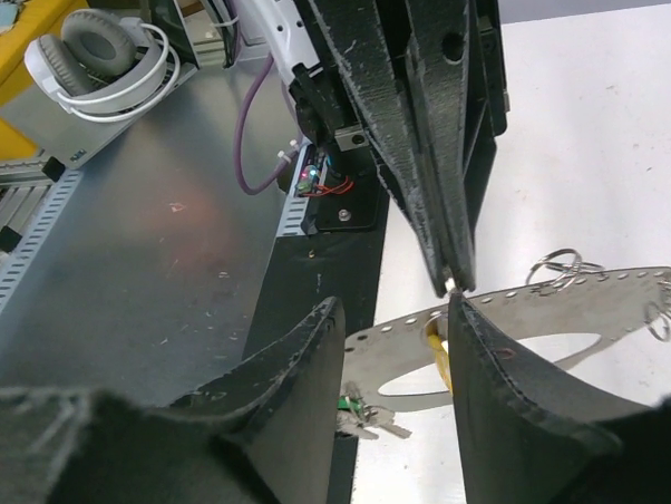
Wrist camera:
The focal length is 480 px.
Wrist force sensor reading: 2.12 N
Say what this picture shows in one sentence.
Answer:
Dark gripper fingers in the foreground face another black gripper-like tool above a perforated metal plate on a white surface.
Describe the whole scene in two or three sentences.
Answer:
Two dark fingers rise from the bottom of the view, and a black tool with tapered jaws points down from the top. Between them is a curved metal plate with a row of small holes, a yellow piece, some metal rings and what look like keys, over a white surface. To the left are a grey metal surface, a purple cable, small electronics with lights, and white and grey headphones near something yellow.
Tell me how wide the headset @ column 105, row 61 is. (Unit: centimeters) Roughly is fine.
Answer:
18
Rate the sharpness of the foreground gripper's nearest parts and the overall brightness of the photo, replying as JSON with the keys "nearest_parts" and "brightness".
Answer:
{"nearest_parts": "blurry", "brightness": "well lit"}
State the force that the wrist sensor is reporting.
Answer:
The wrist sensor is reporting a force of 2.12 N.
